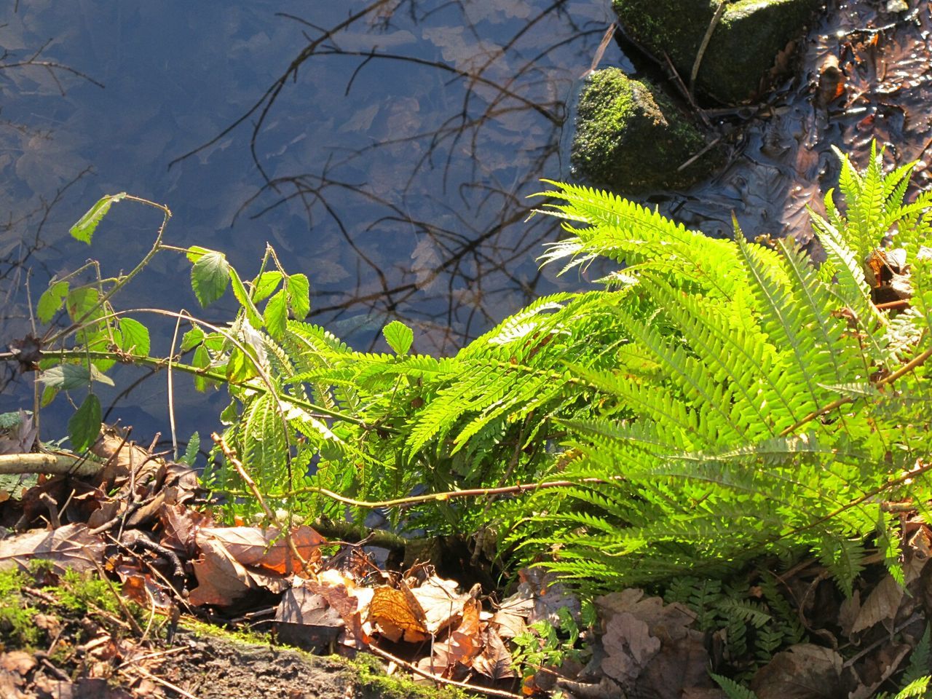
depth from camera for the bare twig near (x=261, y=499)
Measured from the camera, the bare twig near (x=261, y=499) is 95.0 centimetres away.

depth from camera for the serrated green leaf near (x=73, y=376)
Measured from the camera, the serrated green leaf near (x=73, y=376) is 97.1 centimetres away.

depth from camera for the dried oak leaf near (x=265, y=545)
Measured from the camera, the dried oak leaf near (x=265, y=545) is 101.2 centimetres away.

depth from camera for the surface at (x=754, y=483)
Measured from the camera, the surface at (x=754, y=483) is 81.4 centimetres away.

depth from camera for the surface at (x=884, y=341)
Measured from the camera, the surface at (x=884, y=341) is 79.6 centimetres away.

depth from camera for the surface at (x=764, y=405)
Measured from the camera, the surface at (x=764, y=405) is 84.0 centimetres away.

